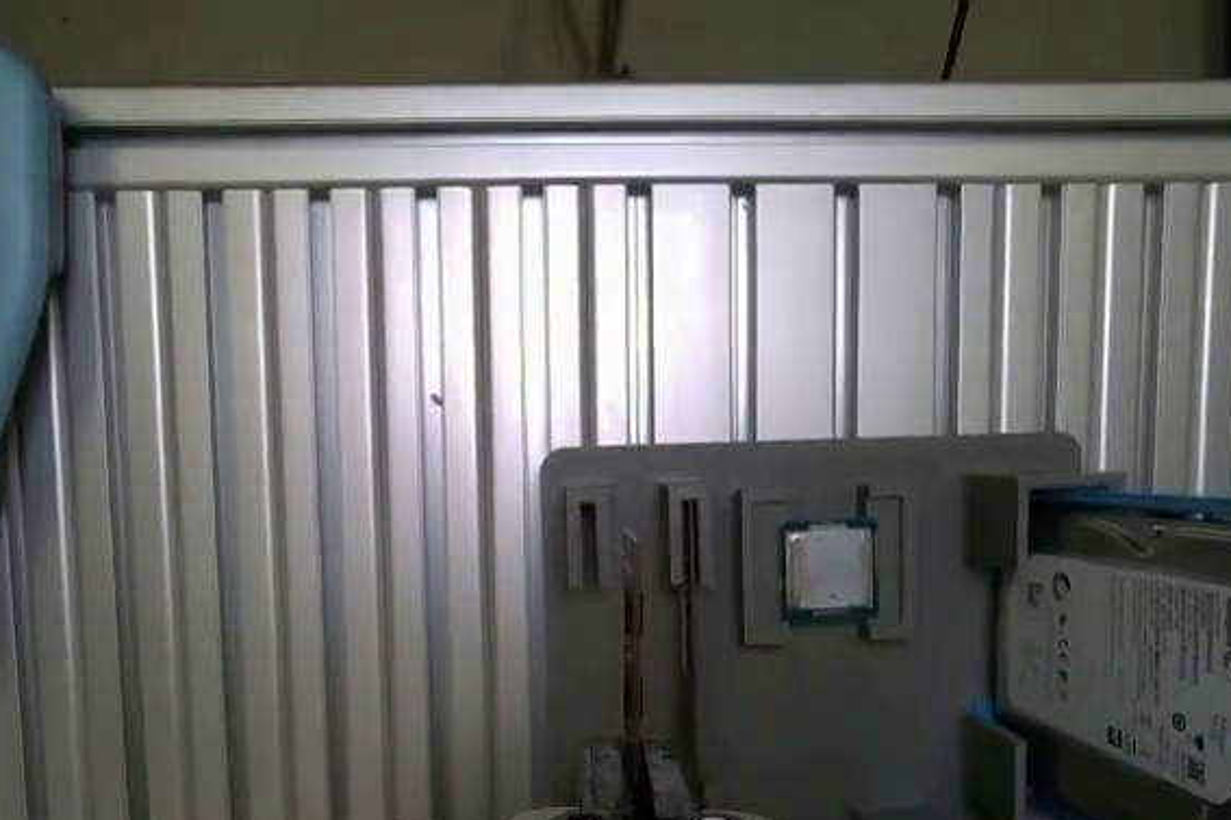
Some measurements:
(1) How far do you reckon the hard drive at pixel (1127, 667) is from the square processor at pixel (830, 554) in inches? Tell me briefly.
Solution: It comes to 3.8in.
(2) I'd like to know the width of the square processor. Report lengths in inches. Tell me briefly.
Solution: Around 1.3in, I'd say.
